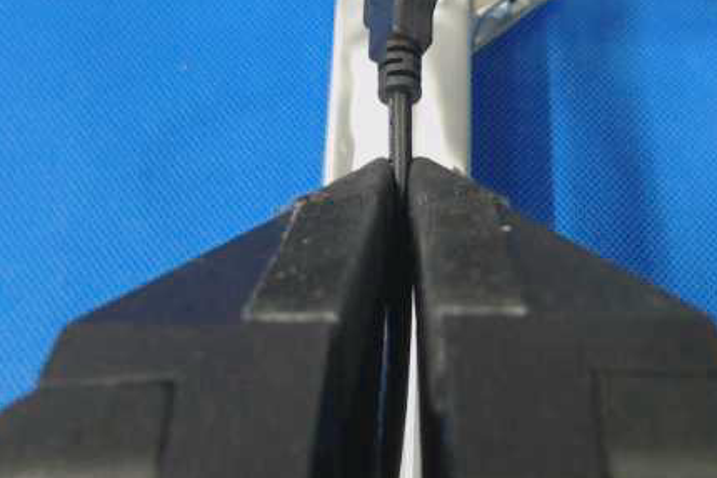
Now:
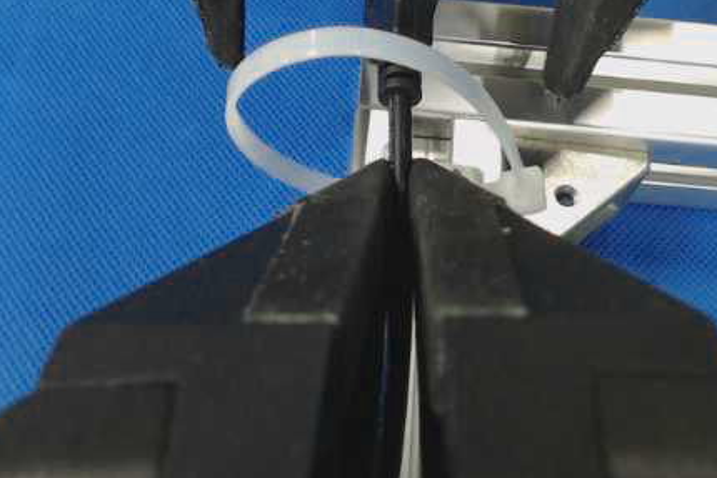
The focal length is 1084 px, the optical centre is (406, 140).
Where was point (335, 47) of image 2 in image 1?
out of view
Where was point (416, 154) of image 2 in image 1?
out of view
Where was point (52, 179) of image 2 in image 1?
out of view
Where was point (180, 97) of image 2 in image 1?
out of view
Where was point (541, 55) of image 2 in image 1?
out of view
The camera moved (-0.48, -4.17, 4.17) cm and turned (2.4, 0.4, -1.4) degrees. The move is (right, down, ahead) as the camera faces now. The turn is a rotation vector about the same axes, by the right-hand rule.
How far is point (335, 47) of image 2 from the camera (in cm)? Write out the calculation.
Same point in image 1: out of view, so can't triangulate
Estimated depth ≈ 14.5 cm
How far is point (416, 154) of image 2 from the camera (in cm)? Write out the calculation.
Same point in image 1: out of view, so can't triangulate
Estimated depth ≈ 20.7 cm
